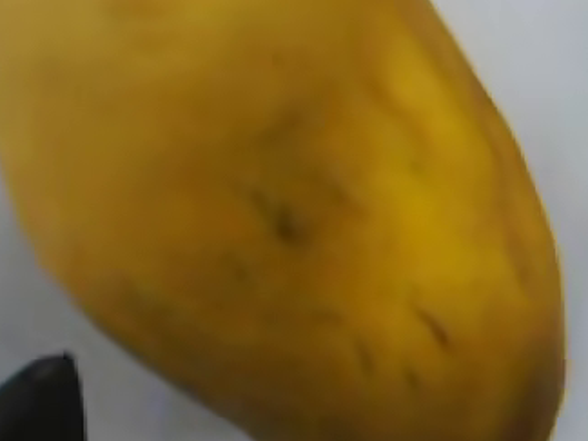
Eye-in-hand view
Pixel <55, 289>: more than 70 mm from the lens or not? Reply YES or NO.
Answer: YES.
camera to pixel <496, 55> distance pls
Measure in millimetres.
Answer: 130 mm.
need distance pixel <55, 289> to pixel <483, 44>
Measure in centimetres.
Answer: 7 cm.
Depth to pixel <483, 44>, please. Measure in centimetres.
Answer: 13 cm.
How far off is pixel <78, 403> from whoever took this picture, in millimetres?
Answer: 120 mm.
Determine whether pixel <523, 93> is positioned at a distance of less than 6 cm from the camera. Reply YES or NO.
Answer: NO.
